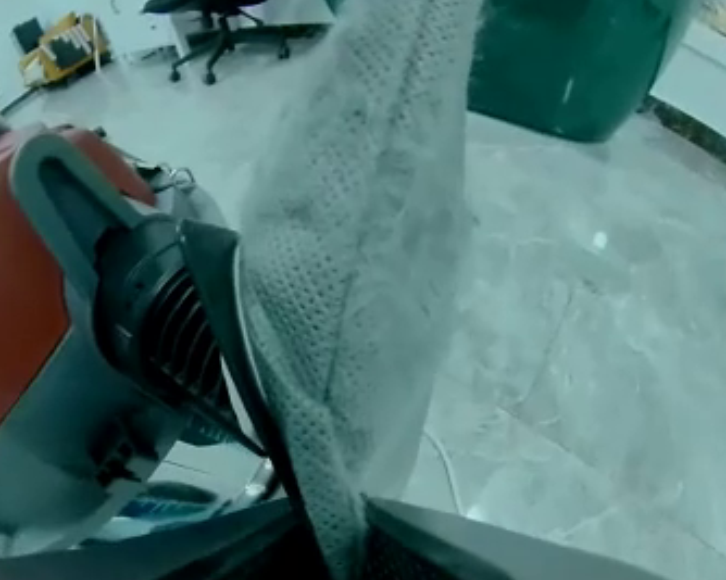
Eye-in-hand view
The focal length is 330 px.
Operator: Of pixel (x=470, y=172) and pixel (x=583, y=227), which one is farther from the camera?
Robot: Pixel (x=470, y=172), by depth.
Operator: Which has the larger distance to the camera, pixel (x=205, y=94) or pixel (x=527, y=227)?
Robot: Pixel (x=205, y=94), I'd say.
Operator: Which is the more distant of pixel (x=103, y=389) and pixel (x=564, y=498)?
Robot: Pixel (x=564, y=498) is more distant.
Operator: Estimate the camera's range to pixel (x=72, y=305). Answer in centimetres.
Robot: Close to 9.5 cm.
